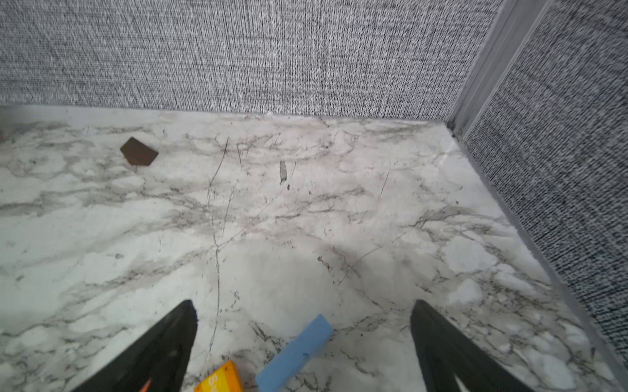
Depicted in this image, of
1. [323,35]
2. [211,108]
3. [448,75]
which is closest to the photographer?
[323,35]

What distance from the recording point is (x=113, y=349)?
6.98 inches

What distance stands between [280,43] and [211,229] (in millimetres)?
318

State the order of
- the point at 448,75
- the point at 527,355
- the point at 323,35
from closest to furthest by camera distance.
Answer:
the point at 527,355, the point at 323,35, the point at 448,75

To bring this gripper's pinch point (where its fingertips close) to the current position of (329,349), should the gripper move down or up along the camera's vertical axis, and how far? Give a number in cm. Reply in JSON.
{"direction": "down", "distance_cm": 7.4}

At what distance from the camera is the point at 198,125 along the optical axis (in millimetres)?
390

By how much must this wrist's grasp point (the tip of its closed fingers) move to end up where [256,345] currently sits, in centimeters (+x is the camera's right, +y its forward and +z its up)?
(-3.9, 8.7, -7.2)

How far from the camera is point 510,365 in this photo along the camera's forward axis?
17.7 cm

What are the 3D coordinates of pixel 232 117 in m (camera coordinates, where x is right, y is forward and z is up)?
(-0.136, 0.410, 0.124)

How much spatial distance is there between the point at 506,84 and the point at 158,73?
614 millimetres

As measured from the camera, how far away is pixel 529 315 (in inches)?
7.93

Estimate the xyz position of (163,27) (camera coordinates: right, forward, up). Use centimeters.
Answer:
(-24.2, 37.4, 25.8)

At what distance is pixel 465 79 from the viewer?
0.404 m

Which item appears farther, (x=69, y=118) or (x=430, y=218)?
(x=69, y=118)

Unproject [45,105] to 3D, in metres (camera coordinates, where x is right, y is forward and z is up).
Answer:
(-0.501, 0.422, 0.150)

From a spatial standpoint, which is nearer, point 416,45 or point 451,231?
point 451,231

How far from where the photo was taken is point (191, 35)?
38.0cm

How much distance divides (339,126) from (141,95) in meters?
0.408

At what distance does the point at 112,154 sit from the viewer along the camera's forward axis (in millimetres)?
334

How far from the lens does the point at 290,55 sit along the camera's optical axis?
0.394 m

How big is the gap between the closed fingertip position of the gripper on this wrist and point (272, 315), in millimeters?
120

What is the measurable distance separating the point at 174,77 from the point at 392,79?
418 millimetres

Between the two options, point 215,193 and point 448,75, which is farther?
point 448,75

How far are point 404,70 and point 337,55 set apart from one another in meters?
0.125

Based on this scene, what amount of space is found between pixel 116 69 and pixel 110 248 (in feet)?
1.195

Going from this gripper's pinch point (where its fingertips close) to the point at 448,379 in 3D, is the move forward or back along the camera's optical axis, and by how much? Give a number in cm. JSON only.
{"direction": "back", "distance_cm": 1.7}

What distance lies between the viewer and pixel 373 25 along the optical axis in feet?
1.179
